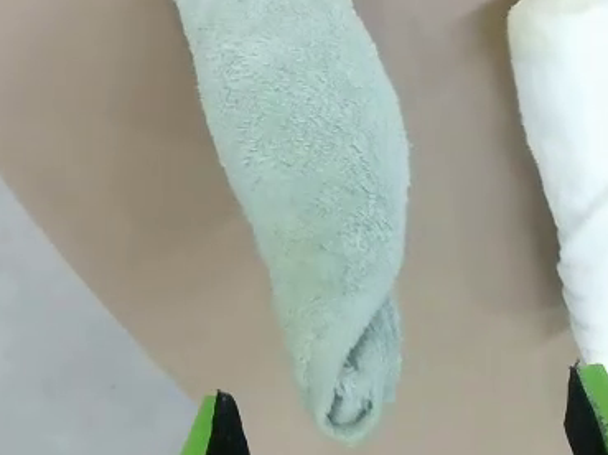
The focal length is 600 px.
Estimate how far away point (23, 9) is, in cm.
26.9
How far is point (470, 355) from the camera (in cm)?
38.1
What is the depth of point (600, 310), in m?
0.301
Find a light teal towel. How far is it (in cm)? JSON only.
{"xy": [300, 101], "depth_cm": 16.1}
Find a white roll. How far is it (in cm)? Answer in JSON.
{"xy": [597, 48], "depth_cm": 24.1}
